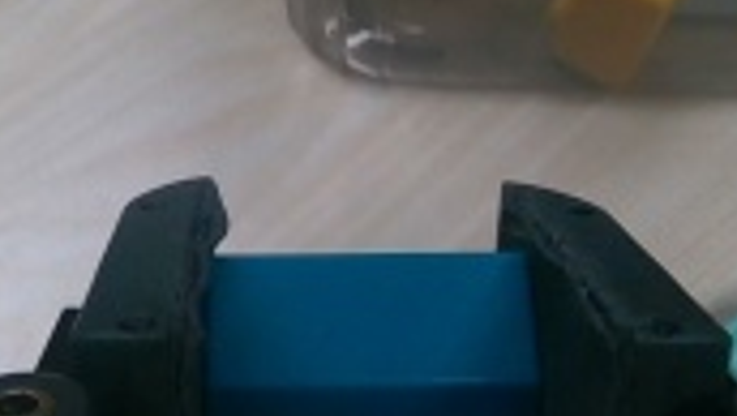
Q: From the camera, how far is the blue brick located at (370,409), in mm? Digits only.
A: 91
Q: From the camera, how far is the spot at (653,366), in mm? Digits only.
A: 77
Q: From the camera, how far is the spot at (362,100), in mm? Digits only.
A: 227
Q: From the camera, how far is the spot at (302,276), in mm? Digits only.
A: 101
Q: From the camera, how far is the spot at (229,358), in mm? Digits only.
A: 91
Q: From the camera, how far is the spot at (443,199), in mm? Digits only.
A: 215
